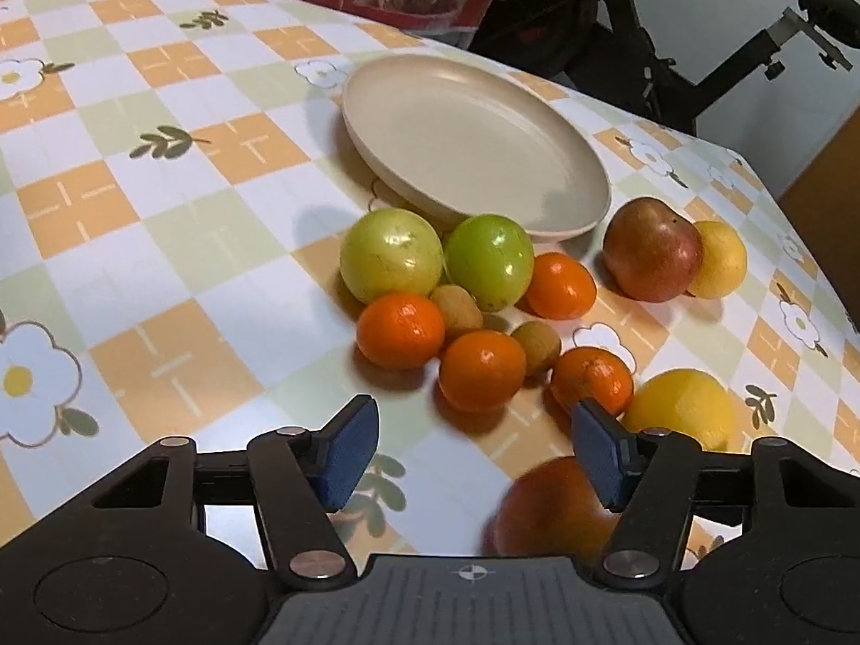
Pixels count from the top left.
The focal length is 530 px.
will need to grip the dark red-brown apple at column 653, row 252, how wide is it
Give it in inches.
approx. 2.5 in
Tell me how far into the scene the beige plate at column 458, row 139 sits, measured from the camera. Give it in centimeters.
approx. 37.1 cm
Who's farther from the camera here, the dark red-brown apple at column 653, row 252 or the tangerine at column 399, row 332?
the dark red-brown apple
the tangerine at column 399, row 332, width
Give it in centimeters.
approx. 3.7 cm
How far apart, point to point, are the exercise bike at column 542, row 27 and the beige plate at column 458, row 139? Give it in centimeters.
approx. 115.9 cm
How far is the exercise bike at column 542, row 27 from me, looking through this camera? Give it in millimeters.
approx. 1340 mm
